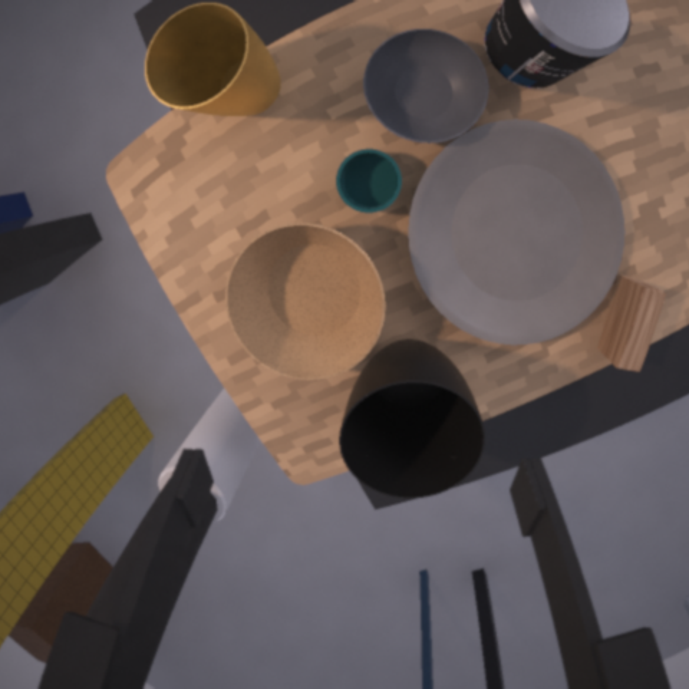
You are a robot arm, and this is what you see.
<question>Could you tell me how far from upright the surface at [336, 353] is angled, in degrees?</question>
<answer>27 deg.</answer>
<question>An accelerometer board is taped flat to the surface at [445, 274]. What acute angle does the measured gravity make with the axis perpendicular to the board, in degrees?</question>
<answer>23 deg.</answer>
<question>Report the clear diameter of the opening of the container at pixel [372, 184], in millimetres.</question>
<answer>43 mm.</answer>
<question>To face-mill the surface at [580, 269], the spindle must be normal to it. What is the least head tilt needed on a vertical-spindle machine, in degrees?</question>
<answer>21 deg.</answer>
